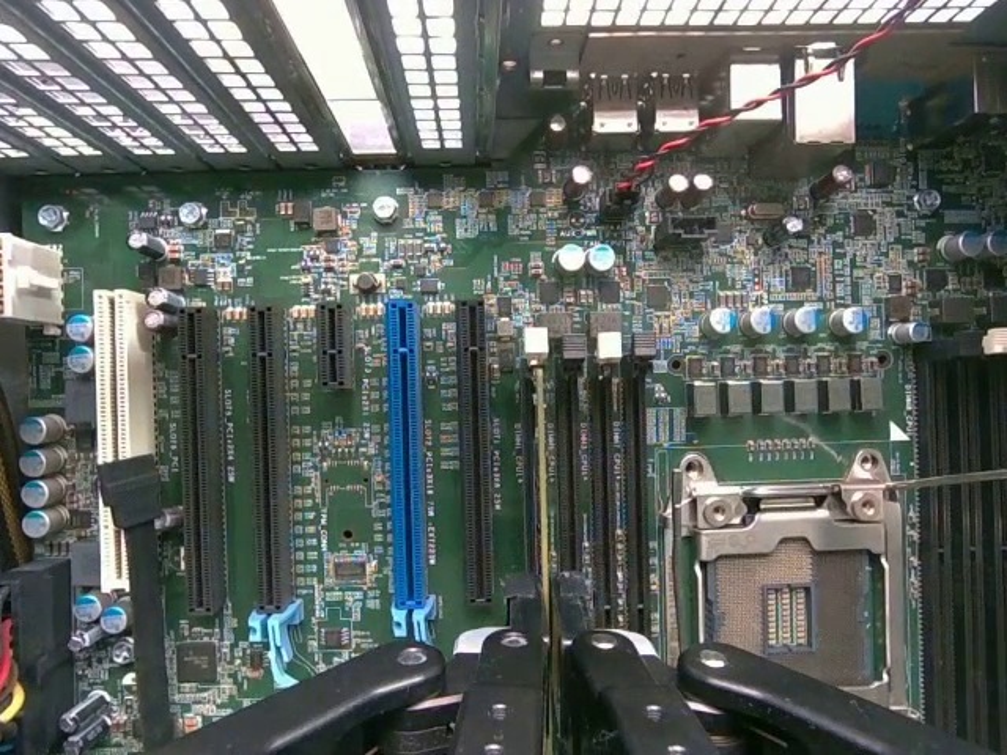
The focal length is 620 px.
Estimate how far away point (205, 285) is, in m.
0.187
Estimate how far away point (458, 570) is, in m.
0.190
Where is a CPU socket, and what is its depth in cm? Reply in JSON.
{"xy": [784, 592], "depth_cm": 19.0}
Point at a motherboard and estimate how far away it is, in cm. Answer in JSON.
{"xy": [315, 252], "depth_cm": 18.9}
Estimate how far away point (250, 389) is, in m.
0.182
